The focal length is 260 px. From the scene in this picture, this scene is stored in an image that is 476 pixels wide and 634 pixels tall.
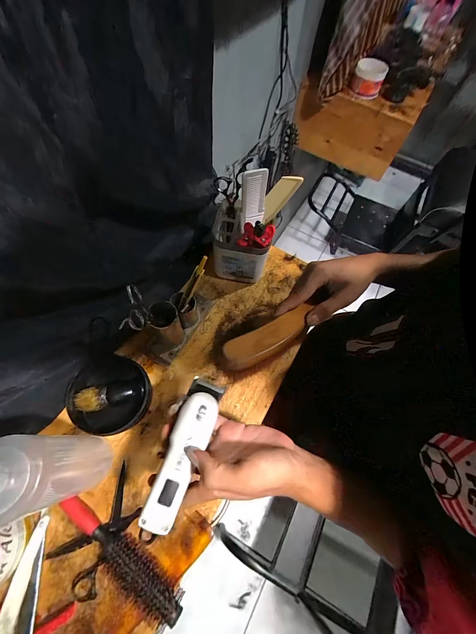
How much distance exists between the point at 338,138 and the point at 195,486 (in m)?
0.994

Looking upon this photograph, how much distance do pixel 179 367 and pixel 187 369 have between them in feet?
0.042

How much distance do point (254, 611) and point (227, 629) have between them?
108 millimetres

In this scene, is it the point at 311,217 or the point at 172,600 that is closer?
the point at 172,600

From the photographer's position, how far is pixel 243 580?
1.000m

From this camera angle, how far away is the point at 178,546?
0.312 m

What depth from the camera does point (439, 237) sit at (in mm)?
1159

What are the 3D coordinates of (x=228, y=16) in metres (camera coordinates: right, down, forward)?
(-0.014, -0.461, 0.403)

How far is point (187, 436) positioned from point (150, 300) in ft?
0.757

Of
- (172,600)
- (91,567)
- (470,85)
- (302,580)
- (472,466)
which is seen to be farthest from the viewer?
(470,85)

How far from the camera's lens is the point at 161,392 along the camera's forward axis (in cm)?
38.4

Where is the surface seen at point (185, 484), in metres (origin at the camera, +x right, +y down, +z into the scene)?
(-0.047, 0.149, 0.234)

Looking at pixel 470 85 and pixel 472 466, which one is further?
pixel 470 85

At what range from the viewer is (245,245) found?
0.380m

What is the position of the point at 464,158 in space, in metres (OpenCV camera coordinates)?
(1.163, -0.813, 1.347)

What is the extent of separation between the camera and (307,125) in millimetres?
821

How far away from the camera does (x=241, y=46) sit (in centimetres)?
50.6

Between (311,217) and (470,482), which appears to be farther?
(311,217)

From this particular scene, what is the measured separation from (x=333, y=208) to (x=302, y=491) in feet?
5.661

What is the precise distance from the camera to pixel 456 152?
4.353 ft

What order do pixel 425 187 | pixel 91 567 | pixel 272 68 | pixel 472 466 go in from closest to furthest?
pixel 472 466
pixel 91 567
pixel 272 68
pixel 425 187

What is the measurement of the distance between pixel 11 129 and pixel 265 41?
60.6 centimetres

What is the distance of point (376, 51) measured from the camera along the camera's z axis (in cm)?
85.8
